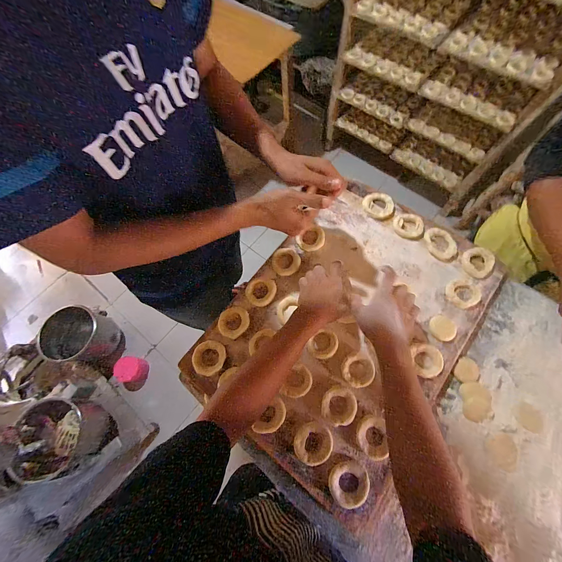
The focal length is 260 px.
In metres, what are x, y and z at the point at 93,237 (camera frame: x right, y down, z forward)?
(-0.281, -0.065, 0.391)

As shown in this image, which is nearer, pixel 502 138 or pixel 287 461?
pixel 287 461

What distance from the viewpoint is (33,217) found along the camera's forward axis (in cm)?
31.3

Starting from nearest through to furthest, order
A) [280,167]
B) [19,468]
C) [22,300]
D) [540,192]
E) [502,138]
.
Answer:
[280,167]
[540,192]
[19,468]
[502,138]
[22,300]

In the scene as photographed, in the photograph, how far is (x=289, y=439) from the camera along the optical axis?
0.463 metres

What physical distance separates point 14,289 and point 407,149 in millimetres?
2553

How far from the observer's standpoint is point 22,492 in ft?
2.963

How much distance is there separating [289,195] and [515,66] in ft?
3.875

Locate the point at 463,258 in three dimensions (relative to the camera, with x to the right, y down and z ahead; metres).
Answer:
(0.397, -0.049, 0.567)

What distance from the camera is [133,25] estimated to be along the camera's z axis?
1.089ft

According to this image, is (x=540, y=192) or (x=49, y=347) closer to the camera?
(x=540, y=192)

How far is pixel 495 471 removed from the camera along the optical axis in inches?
17.70

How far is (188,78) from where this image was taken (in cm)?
40.7

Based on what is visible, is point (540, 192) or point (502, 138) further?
point (502, 138)

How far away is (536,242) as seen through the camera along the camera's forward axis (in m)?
0.599

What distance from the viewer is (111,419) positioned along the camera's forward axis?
45.00 inches

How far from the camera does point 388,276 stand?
0.456 meters

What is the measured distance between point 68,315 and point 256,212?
122.5cm

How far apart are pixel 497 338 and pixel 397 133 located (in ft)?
4.615

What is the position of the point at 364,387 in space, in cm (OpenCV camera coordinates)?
(15.5, 19.7, 48.1)

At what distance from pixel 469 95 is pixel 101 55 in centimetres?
141.6

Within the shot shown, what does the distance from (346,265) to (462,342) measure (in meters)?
0.271

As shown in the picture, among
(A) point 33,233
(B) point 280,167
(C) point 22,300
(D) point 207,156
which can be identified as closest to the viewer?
(A) point 33,233
